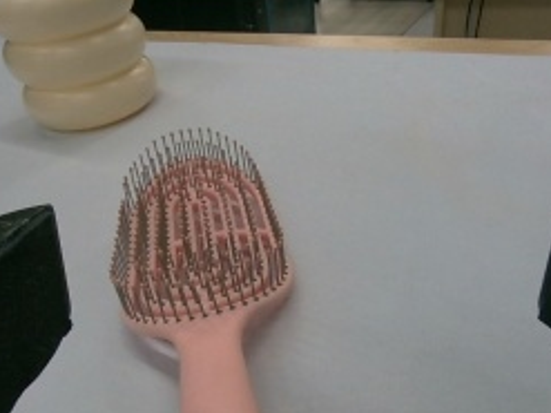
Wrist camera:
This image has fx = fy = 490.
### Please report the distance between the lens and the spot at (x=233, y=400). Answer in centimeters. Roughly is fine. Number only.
13

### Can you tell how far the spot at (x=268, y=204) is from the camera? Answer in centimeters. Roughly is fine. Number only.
24

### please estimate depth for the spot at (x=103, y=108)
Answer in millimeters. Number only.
350

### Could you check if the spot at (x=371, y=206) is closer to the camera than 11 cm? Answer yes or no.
no

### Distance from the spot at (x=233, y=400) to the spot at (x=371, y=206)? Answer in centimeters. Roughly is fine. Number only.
13

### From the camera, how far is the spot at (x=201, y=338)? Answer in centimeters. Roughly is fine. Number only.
16

